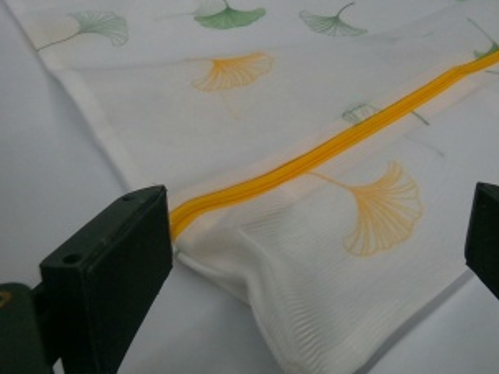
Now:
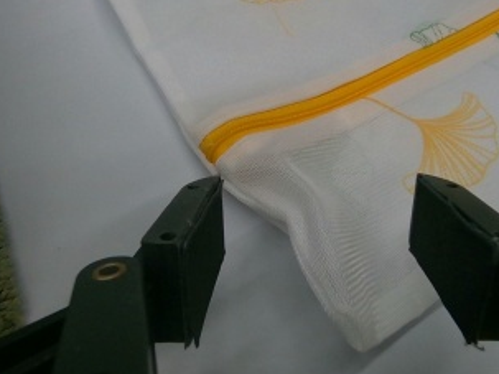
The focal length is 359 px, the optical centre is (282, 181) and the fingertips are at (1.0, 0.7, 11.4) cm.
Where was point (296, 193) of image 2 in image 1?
[250, 261]
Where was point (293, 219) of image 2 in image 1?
[250, 282]
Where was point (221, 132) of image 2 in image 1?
[180, 212]
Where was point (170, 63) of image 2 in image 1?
[130, 155]
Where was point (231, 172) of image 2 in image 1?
[190, 247]
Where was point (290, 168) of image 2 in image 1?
[244, 239]
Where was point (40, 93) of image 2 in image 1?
out of view
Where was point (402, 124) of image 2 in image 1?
[339, 193]
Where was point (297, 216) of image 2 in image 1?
[252, 279]
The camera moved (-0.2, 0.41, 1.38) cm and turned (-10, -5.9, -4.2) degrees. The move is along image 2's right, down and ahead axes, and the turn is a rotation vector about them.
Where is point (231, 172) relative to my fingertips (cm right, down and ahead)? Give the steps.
Match in image 1: (190, 247)
Lens distortion: small
With the camera's turn undone = (190, 247) rotated by (10, 5.9, 4.2) degrees = (227, 178)
Parallax in y = 178 - 172 = 6 px, too small to triangulate
Depth ~ 11.7 cm
Right of the camera = (x - centre x) * depth / focal length = (231 - 282) * 11.7 / 359 = -1.7 cm
Down from the camera = (y - centre y) * depth / focal length = (172 - 181) * 11.7 / 359 = -0.3 cm
From the fingertips = (right, down, depth) - fingertips = (-1.7, -0.3, 11.7) - (1.0, 0.7, 11.4) = (-2.7, -1.0, 0.3) cm
If I closed now, would that point be between the fingertips? maybe
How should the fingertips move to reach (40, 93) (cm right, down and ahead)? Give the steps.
Match in image 1: out of view, so can't triangulate
Depth ~ 15.2 cm
Right of the camera ~ -10.4 cm
Down from the camera ~ -3.8 cm
From the fingertips = (right, down, depth) - fingertips = (-10.4, -3.8, 15.2) - (1.0, 0.7, 11.4) = (-11.4, -4.5, 3.8) cm
If I closed now, would that point be between the fingertips? no
